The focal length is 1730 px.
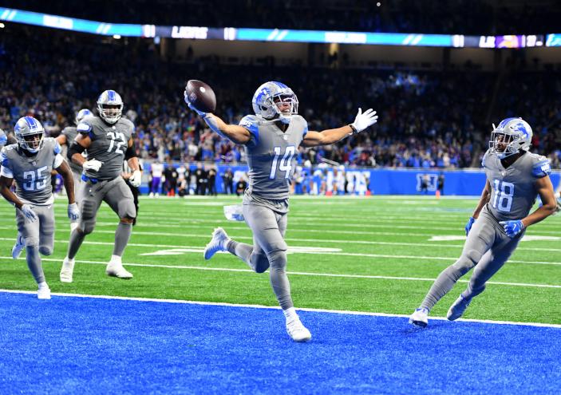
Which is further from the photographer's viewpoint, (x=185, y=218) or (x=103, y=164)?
(x=185, y=218)

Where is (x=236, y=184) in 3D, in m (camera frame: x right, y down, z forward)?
(-1.66, -0.48, 65.62)

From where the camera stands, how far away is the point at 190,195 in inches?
2461

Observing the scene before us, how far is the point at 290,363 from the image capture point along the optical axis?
10.4 metres

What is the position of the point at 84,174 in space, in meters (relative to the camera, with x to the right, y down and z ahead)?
(-2.04, -0.24, 18.08)

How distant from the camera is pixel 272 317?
13.7 m

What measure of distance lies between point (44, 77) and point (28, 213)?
202ft

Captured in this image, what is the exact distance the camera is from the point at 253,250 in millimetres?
13312

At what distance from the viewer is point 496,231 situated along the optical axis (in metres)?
12.9

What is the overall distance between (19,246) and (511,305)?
5594 millimetres

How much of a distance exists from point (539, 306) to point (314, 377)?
5953 millimetres

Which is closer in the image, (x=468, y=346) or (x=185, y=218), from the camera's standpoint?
(x=468, y=346)

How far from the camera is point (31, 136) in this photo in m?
15.6

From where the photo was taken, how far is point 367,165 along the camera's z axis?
77187 mm

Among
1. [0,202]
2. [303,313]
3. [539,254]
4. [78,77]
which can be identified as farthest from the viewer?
[78,77]

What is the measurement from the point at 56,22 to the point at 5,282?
63158 millimetres

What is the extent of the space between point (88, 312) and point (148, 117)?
63.0m

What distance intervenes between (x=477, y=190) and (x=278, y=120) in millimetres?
61298

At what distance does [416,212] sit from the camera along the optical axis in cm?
4625

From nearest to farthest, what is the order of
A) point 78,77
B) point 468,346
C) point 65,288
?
1. point 468,346
2. point 65,288
3. point 78,77

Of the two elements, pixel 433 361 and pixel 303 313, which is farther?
pixel 303 313

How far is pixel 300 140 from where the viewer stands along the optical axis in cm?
1289

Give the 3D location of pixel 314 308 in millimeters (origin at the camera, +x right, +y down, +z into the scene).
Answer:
(285, 944, 14750)
